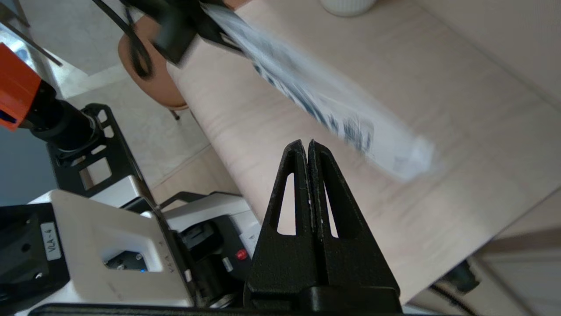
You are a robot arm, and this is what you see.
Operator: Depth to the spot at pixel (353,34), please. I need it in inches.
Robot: About 16.3 inches.
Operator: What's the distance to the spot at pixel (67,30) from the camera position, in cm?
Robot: Close to 207.8 centimetres.
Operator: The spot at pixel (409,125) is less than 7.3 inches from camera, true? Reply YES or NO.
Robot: NO
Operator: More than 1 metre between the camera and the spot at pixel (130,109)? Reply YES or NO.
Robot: YES
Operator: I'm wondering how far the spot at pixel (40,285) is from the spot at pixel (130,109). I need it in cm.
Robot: Somewhere around 156.8 centimetres.
